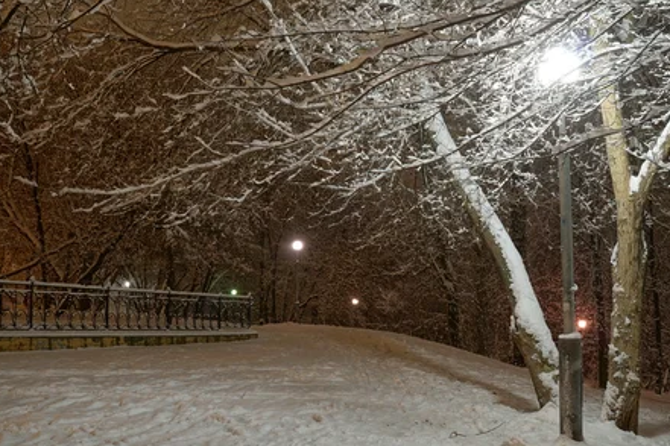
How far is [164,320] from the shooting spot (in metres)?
17.5

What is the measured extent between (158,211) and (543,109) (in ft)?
34.8

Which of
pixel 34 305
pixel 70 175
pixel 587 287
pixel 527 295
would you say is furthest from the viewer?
pixel 587 287

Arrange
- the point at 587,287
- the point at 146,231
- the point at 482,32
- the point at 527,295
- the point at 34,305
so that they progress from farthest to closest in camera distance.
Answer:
the point at 587,287
the point at 146,231
the point at 34,305
the point at 527,295
the point at 482,32

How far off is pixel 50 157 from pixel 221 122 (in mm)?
10363

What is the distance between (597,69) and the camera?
5.58m

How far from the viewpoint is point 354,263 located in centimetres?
3090

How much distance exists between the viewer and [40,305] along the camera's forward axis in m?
15.8

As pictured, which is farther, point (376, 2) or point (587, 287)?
point (587, 287)

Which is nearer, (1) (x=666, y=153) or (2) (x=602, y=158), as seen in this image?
(1) (x=666, y=153)

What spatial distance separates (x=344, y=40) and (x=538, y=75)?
203 cm

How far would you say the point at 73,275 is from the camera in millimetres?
20359

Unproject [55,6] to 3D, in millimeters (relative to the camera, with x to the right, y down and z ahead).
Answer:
(-2472, -1919, 5104)

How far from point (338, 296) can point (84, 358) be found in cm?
2461

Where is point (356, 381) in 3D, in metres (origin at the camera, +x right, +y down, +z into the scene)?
(0.38, 2.79, 10.24)

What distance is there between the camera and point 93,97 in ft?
24.8

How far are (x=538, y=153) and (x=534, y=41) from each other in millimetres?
1084

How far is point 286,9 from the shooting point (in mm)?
9637

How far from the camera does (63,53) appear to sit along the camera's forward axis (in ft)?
18.0

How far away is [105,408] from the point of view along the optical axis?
7.00m

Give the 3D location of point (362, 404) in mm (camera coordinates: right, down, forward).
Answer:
(401, 2626, 8441)

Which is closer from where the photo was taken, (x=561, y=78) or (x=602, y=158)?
(x=561, y=78)

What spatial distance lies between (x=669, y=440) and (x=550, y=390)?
1.62 meters
